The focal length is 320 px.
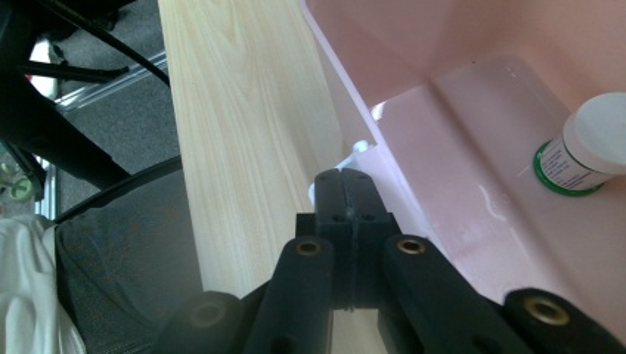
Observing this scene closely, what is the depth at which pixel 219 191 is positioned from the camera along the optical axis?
25.8cm

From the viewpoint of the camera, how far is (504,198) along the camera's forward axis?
0.206m

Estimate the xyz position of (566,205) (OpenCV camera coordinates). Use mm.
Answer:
(156, 18, 196)

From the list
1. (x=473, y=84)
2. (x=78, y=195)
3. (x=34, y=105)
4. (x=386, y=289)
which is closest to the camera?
(x=386, y=289)

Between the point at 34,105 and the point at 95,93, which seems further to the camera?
the point at 95,93

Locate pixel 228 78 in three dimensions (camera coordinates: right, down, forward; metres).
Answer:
(-0.079, -0.092, 0.301)

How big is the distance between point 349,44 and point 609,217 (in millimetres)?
188

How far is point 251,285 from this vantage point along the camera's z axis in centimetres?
22.4

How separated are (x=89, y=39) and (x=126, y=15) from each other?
0.203m

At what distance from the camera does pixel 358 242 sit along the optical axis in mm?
81

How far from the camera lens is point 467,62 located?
24.4cm

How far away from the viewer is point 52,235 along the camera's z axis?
339 millimetres

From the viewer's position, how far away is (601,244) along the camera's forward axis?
18.5 centimetres

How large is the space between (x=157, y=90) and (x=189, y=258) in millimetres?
1125

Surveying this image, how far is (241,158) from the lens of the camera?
26.5 cm

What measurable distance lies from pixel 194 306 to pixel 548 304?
0.065 m

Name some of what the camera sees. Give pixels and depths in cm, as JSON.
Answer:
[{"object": "small white-capped bottle", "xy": [586, 145], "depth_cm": 15.6}]

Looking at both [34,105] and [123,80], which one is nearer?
[34,105]
